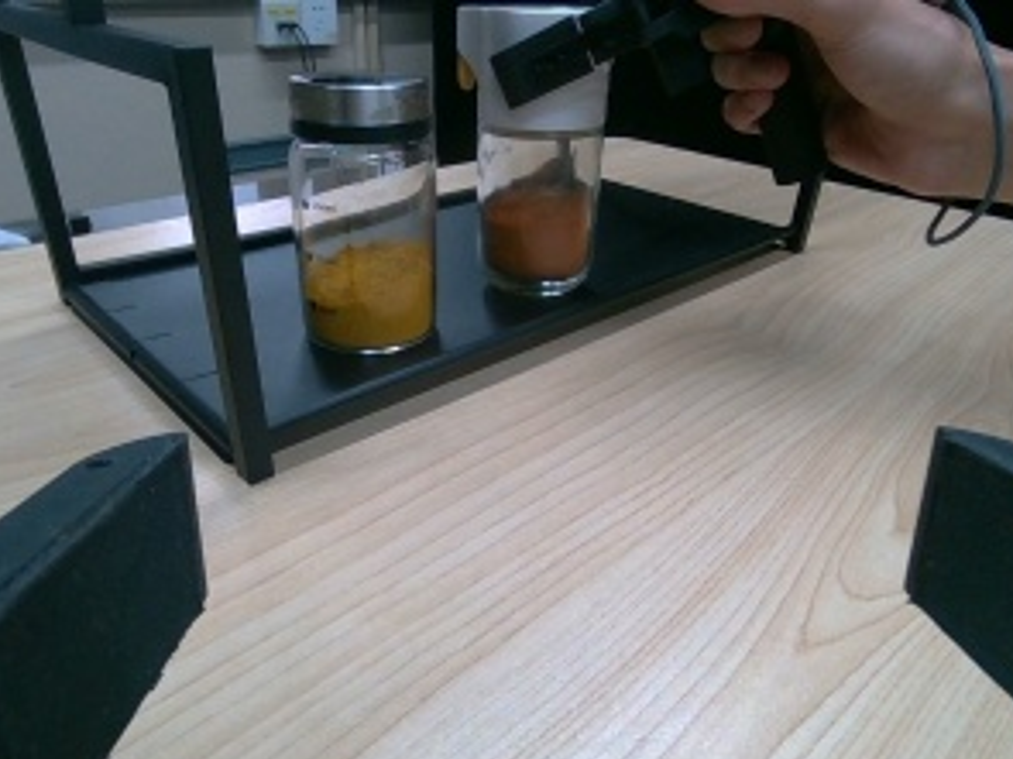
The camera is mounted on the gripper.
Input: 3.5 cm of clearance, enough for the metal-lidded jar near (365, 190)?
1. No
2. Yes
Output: 1
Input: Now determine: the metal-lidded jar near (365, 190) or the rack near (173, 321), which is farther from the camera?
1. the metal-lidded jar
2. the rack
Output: 2
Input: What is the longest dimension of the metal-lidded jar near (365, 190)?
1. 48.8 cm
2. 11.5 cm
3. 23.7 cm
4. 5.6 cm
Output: 2
